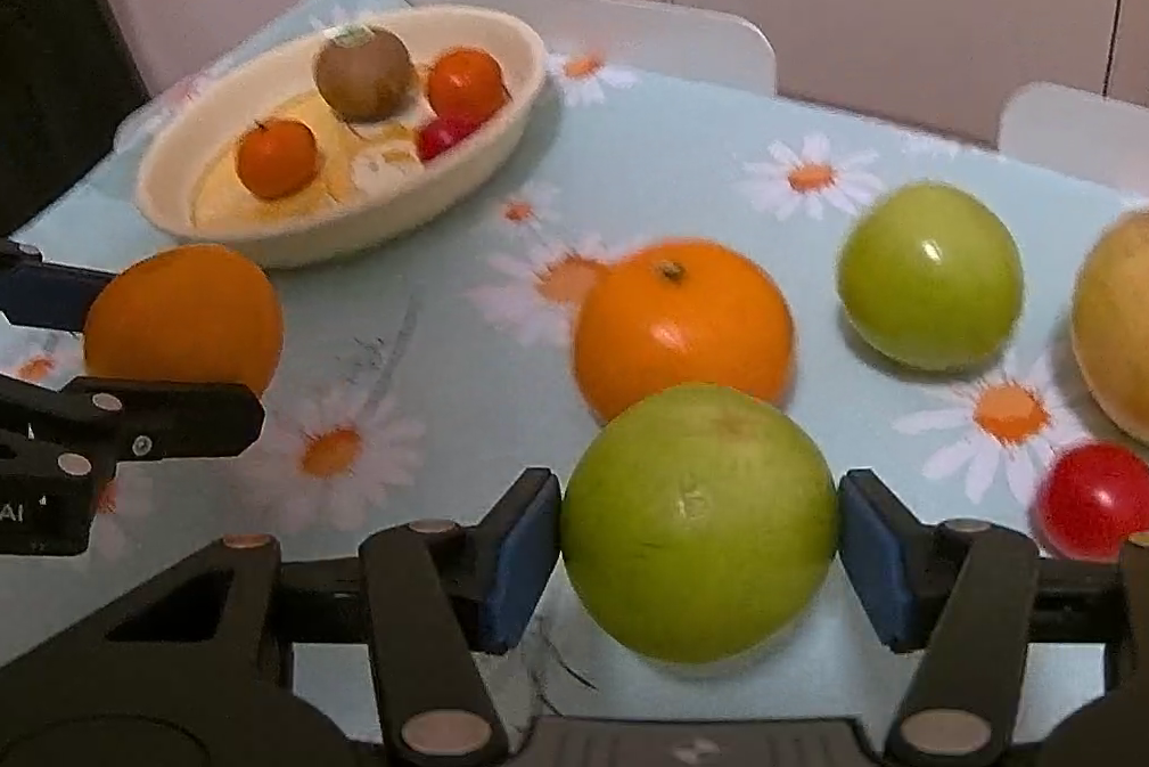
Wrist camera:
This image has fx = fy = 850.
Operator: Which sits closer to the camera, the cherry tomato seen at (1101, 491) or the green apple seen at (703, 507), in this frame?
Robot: the green apple
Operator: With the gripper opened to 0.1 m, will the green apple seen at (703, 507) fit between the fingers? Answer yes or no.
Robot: yes
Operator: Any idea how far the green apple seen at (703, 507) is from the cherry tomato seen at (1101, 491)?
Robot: approximately 0.119 m
